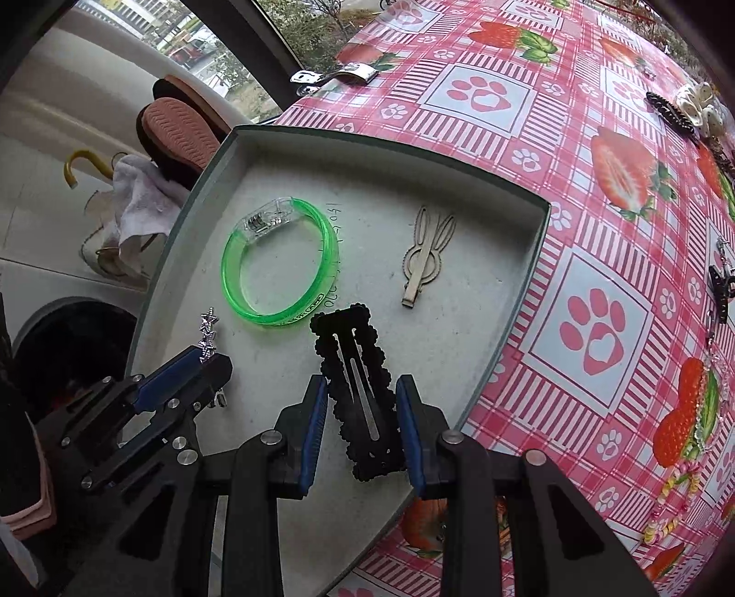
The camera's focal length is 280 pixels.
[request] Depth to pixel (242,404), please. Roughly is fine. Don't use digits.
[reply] one hundred sixty-five millimetres
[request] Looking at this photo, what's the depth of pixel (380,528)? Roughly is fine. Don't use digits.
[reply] one hundred thirty-three millimetres
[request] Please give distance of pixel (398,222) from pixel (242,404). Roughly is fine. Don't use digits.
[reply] one hundred forty-seven millimetres
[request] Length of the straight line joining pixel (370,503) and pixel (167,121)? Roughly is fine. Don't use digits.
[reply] four hundred ninety-three millimetres
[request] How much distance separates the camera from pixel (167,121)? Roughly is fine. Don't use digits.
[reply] two hundred sixty-two millimetres
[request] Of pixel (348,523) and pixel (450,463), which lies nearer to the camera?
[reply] pixel (450,463)
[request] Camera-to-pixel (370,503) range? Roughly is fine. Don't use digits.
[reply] one hundred thirty-five millimetres
